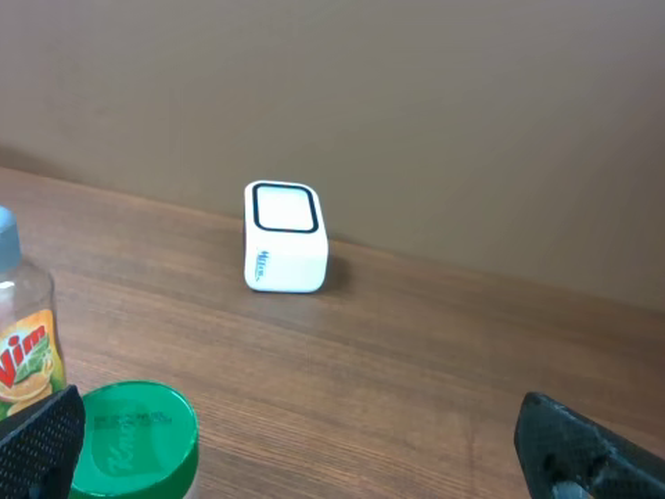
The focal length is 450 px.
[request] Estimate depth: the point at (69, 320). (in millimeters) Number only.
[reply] 384
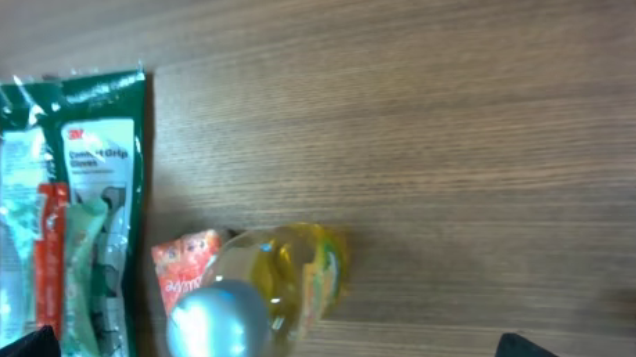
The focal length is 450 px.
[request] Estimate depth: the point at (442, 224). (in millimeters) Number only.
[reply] 287
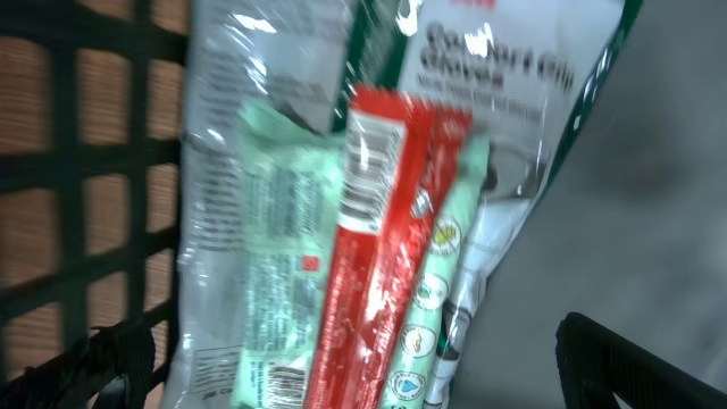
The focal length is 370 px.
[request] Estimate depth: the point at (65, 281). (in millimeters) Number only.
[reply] 111
